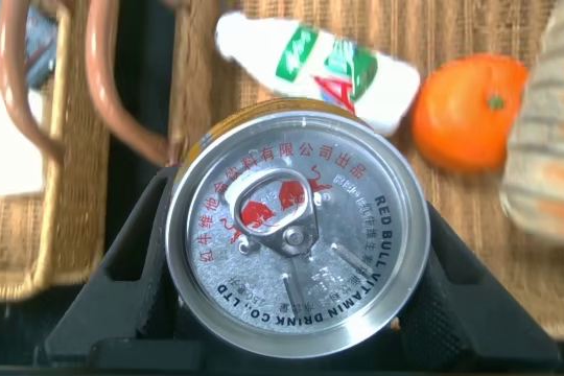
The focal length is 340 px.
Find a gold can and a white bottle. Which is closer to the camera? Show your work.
Gold can: at (296, 232), depth ~ 8.6 cm
White bottle: at (314, 71), depth ~ 22.5 cm
Comparison: 8.6 < 22.5
Answer: gold can
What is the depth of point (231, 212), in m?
0.087
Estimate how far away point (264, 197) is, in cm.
8.7
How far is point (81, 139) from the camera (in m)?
0.258
